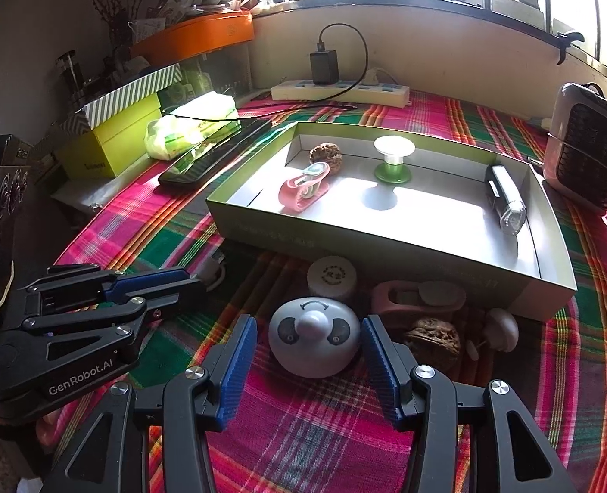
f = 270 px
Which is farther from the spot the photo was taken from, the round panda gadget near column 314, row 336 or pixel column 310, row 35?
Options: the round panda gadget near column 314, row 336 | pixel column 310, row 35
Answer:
pixel column 310, row 35
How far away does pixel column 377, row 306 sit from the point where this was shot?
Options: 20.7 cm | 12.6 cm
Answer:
12.6 cm
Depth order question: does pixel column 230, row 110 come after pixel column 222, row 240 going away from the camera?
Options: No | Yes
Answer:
Yes
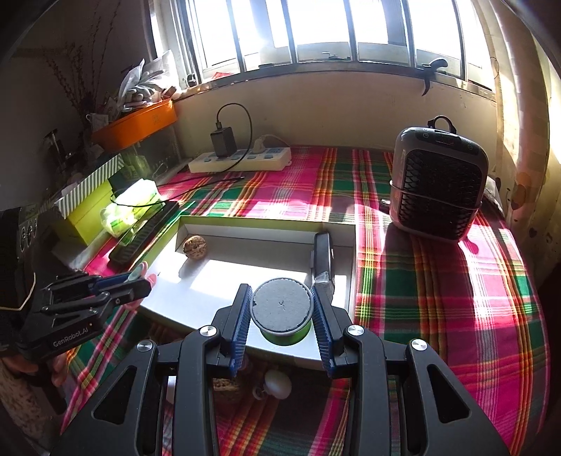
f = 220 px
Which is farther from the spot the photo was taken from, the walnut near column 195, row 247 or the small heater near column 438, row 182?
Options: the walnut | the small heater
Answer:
the walnut
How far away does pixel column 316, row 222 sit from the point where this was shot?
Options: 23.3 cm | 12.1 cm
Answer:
23.3 cm
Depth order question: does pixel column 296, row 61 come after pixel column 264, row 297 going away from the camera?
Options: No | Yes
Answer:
Yes
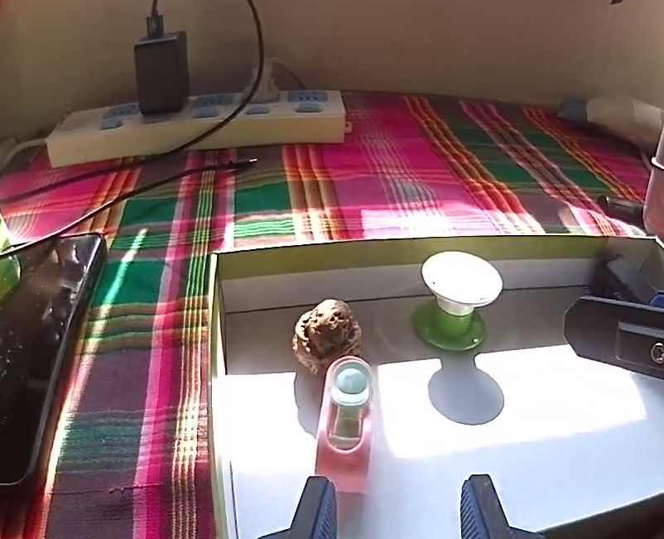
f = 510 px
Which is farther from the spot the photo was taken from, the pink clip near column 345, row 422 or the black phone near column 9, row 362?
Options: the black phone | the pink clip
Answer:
the black phone
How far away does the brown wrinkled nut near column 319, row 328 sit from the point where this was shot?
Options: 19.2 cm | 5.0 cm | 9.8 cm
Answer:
19.2 cm
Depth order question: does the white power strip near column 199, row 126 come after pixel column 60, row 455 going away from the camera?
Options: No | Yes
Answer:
Yes
